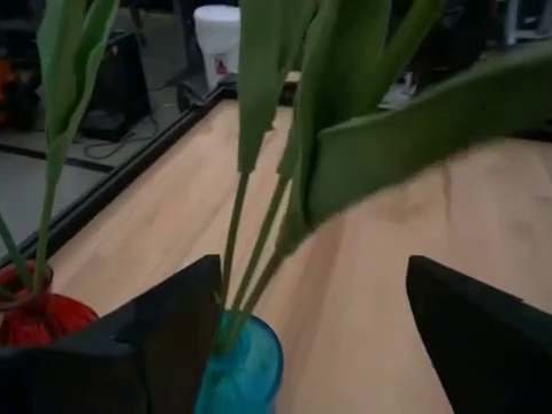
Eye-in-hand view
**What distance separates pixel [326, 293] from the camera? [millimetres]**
Roughly 342 millimetres from the viewpoint.

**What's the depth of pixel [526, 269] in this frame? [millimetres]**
It's roughly 361 millimetres from the lens.

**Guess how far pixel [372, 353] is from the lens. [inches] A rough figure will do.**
Looks like 12 inches.

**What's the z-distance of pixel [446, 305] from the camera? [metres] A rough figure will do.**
Pixel [446, 305] sits about 0.08 metres away.

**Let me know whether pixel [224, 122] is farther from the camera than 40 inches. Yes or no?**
no

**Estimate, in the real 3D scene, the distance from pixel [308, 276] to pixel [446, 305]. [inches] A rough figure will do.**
11 inches or so.

